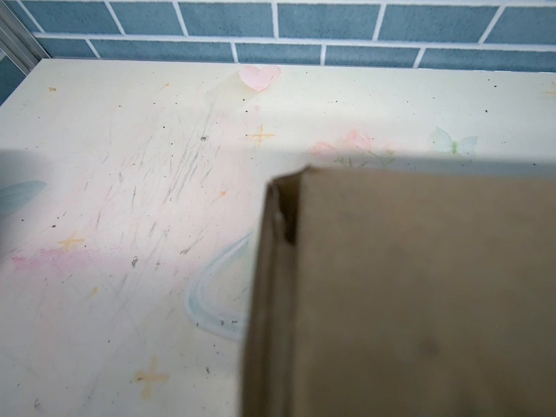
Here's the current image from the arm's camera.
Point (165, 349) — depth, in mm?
163mm
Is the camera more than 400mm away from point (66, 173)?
No
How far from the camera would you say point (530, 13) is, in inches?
10.5in
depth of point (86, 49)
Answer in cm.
38.1cm
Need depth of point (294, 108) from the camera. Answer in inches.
10.8in
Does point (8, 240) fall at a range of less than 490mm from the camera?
Yes
